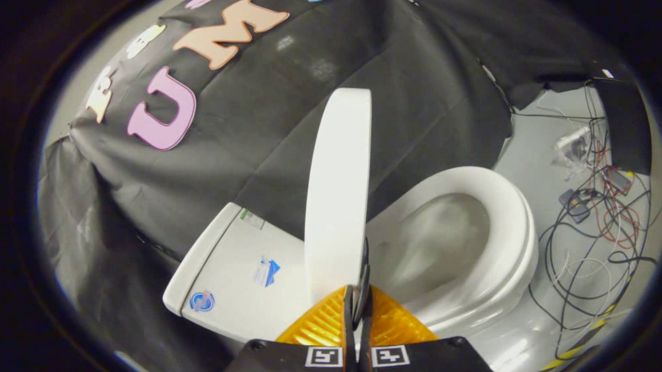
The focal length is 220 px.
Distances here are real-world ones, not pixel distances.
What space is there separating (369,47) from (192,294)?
0.910m

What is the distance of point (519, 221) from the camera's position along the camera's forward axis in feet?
0.608

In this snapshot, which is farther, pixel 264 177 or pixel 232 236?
pixel 264 177

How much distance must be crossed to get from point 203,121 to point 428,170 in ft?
2.628

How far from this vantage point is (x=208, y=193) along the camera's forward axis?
65.0 cm

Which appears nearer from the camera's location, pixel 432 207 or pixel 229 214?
pixel 432 207

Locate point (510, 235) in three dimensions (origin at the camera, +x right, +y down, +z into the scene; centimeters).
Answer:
(21.3, 6.4, 18.7)

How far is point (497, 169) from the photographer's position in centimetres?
66.2

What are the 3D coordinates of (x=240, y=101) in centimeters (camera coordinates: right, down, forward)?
(-29.6, -31.1, 60.0)

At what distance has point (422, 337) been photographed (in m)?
0.066

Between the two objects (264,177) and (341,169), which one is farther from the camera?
(264,177)

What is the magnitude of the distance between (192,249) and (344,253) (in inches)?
15.22

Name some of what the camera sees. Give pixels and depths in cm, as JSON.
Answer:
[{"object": "seat", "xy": [513, 222], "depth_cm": 19.3}, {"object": "white cistern", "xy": [236, 268], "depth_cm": 37.6}, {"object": "pale floor", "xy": [526, 149], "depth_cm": 57.6}]

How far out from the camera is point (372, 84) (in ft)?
2.080

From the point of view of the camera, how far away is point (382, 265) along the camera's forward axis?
425 millimetres

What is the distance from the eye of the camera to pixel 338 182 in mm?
120

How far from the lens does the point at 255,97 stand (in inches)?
23.78

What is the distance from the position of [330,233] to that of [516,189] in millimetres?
274
